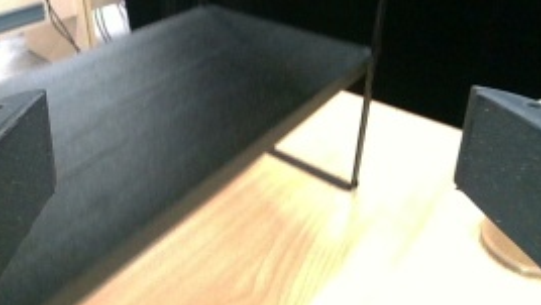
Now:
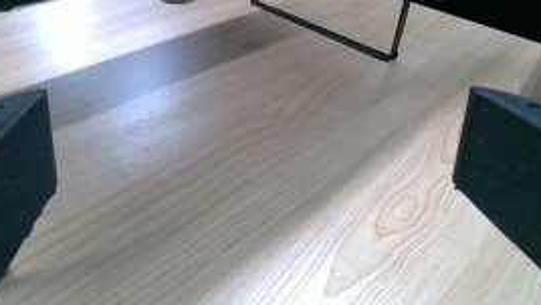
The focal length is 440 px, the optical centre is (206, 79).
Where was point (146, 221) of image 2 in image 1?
out of view
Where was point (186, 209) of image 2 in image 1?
out of view
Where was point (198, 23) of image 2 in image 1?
hidden
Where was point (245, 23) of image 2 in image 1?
hidden
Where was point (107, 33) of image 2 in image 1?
hidden
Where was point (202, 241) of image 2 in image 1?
out of view
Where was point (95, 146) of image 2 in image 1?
out of view
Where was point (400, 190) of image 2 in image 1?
out of view
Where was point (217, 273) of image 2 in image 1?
out of view
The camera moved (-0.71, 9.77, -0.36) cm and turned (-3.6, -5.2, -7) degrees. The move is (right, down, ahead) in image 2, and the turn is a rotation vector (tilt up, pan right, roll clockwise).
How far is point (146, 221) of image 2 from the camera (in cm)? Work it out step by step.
Match in image 1: out of view, so can't triangulate
Depth by eye ~ 20.2 cm
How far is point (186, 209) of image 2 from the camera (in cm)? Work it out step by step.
Match in image 1: out of view, so can't triangulate
Depth by eye ~ 20.9 cm
